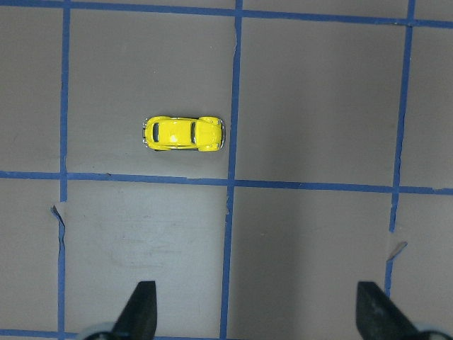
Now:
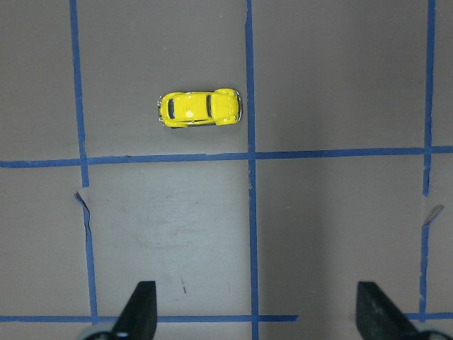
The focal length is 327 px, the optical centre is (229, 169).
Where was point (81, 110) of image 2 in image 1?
[65, 125]
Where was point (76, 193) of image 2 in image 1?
[53, 206]
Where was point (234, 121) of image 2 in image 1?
[216, 148]
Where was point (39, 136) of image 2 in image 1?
[20, 147]
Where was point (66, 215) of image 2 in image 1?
[40, 228]
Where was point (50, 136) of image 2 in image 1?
[31, 148]
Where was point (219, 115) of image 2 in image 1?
[202, 142]
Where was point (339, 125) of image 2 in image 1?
[315, 160]
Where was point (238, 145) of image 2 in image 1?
[218, 171]
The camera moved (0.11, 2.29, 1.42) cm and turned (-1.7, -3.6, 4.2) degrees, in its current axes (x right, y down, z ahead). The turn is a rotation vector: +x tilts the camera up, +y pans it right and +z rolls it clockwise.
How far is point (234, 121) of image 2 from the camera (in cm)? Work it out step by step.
Match in image 1: (216, 148)
Lens distortion: small
With the camera's turn undone = (216, 148) rotated by (1.7, 3.6, -4.2) degrees = (235, 139)
Parallax in y = 139 - 121 = 18 px
Pixels from centre = 139 - 169 = -30 px
Depth = (focal length · move down - pixels from centre · move ahead) / parallax = (327 · 2.29 - (-30) · 1.42) / 18 = (748.83 - (-42.6)) / 18 = 791.43 / 18 = 44.0 cm
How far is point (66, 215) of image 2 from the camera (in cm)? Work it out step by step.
Match in image 1: (40, 228)
Lens distortion: small
With the camera's turn undone = (40, 228) rotated by (1.7, 3.6, -4.2) degrees = (72, 229)
Parallax in y = 229 - 215 = 14 px
Pixels from centre = 229 - 169 = 60 px
Depth = (focal length · move down - pixels from centre · move ahead) / parallax = (327 · 2.29 - 60 · 1.42) / 14 = (748.83 - 85.2) / 14 = 663.63 / 14 = 47.4 cm
